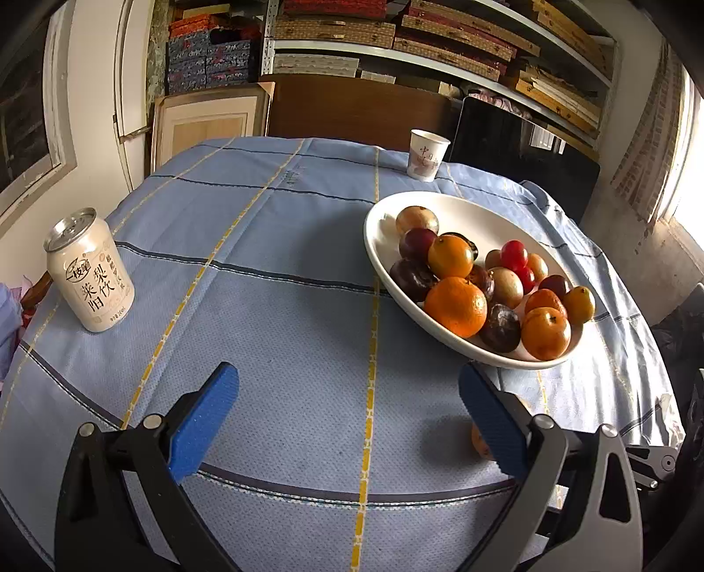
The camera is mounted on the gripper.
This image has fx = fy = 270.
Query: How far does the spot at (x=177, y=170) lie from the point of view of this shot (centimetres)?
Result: About 36.0 cm
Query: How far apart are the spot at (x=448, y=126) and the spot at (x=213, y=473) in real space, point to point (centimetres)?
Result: About 138.9 cm
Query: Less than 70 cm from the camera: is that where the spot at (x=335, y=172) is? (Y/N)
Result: Y
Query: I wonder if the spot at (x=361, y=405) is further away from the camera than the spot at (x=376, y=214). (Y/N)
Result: N
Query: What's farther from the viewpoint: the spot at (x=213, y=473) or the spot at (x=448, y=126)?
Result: The spot at (x=448, y=126)
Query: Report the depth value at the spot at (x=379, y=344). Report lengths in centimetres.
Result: About 19.8 cm
